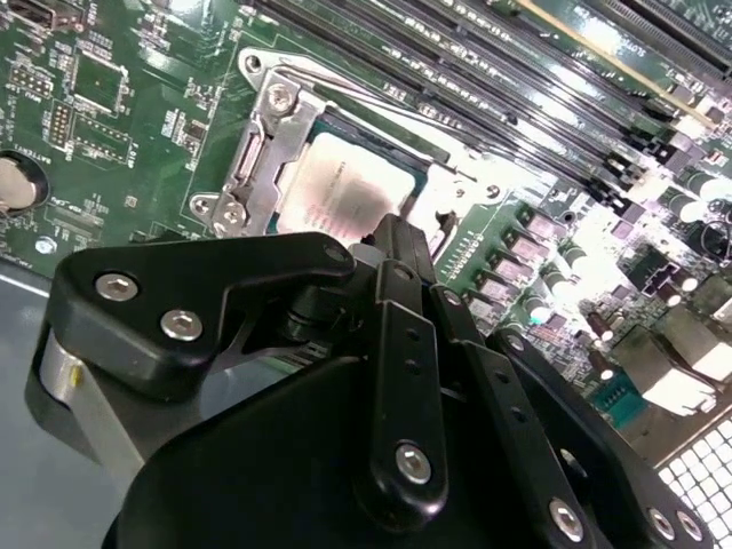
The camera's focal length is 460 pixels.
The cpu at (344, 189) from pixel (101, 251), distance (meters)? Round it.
0.10 meters

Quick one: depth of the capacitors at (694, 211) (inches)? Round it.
6 inches

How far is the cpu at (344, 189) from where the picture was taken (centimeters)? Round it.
16 centimeters

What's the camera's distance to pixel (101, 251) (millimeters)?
78 millimeters

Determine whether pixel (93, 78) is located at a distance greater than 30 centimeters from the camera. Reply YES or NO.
NO

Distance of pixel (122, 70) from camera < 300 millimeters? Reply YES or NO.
YES

